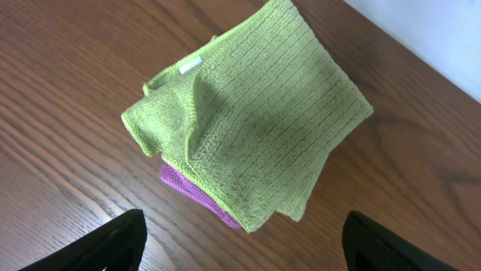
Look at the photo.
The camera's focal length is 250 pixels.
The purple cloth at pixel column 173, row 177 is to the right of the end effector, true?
no
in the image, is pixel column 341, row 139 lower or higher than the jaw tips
Pixel column 341, row 139 is higher in the image.
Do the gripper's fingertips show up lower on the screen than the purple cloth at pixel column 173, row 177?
Yes.
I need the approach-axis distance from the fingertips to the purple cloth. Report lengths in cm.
To be level with the purple cloth, the gripper must still advance 10.0 cm.
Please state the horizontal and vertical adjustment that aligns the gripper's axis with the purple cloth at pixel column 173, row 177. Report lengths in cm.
The alignment correction needed for the purple cloth at pixel column 173, row 177 in gripper coordinates is 5.8 cm left and 5.0 cm down.
